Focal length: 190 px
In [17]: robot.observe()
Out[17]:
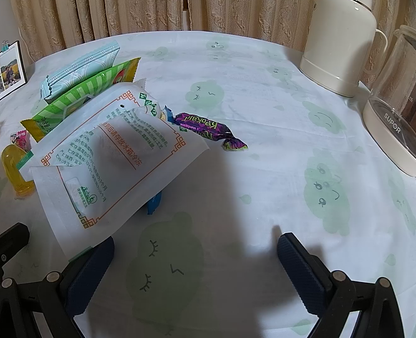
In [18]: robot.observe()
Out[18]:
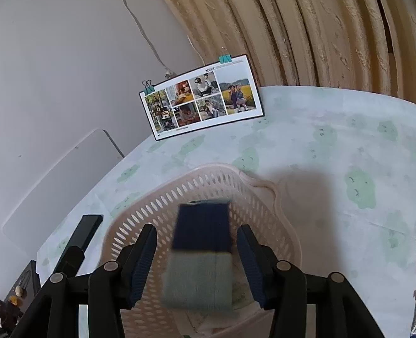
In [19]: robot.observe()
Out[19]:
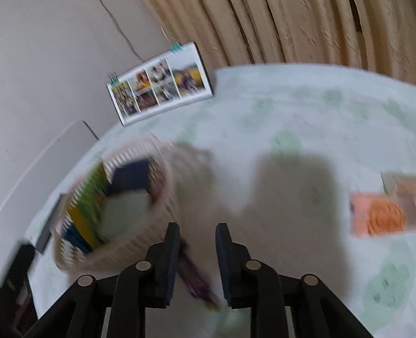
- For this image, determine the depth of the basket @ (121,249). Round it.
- about 0.13 m
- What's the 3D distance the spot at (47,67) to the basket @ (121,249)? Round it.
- about 1.03 m
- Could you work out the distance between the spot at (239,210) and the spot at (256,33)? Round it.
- about 0.84 m
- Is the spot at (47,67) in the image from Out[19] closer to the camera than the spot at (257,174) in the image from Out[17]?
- nope
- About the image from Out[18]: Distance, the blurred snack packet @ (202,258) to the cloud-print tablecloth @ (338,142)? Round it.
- about 0.27 m
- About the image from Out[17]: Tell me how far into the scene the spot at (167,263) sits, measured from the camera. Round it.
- about 0.10 m
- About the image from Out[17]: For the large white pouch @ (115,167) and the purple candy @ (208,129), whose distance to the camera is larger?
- the purple candy
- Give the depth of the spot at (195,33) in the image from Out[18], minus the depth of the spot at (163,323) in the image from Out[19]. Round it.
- 0.79 m
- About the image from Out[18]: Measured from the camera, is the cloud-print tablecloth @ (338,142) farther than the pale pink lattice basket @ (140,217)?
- yep
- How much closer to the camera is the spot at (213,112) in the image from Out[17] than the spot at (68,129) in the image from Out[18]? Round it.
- 0.52 m
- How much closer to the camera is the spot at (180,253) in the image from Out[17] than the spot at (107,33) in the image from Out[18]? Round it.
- 0.59 m
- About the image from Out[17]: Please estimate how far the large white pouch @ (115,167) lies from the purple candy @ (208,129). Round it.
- about 0.09 m
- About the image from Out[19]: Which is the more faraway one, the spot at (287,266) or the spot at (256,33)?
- the spot at (256,33)
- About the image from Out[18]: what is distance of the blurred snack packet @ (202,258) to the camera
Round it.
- about 0.14 m
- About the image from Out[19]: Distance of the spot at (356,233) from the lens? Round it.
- about 0.13 m
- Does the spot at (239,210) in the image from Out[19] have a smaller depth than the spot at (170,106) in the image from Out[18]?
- yep
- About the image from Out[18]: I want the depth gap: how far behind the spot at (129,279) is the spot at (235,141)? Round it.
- about 0.30 m
